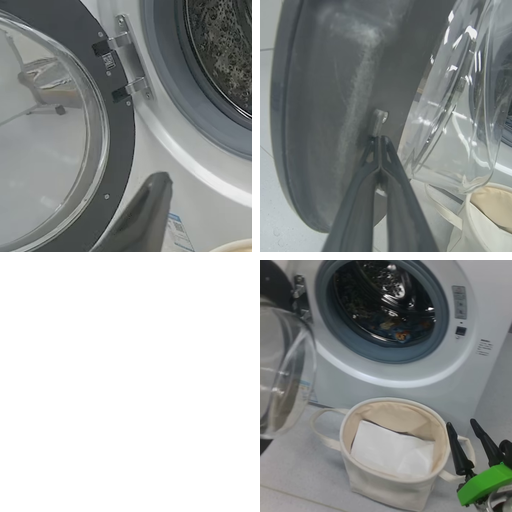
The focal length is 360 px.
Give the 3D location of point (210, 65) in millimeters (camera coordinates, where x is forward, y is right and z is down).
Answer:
(622, 142, -106)

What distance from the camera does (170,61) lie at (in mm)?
578

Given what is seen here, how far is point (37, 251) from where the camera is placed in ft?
1.865

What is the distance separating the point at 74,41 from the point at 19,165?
186 mm

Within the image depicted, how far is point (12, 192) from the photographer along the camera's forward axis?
556 mm

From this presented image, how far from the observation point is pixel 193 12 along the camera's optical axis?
1.959ft

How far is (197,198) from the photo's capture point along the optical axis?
26.18 inches

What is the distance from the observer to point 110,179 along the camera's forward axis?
24.33 inches

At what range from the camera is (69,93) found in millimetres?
563

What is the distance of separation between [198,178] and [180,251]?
0.293 meters

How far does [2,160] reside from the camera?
1.801ft

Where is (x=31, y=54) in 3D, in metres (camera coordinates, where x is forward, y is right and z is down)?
(0.536, -0.118, -0.093)

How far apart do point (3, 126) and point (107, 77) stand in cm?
15.5

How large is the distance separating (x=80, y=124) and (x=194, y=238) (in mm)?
362

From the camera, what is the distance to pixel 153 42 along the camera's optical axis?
569 millimetres

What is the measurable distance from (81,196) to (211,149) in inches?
8.32

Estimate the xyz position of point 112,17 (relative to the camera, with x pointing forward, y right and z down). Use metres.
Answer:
(0.606, -0.020, -0.171)

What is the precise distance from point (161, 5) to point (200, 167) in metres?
0.274
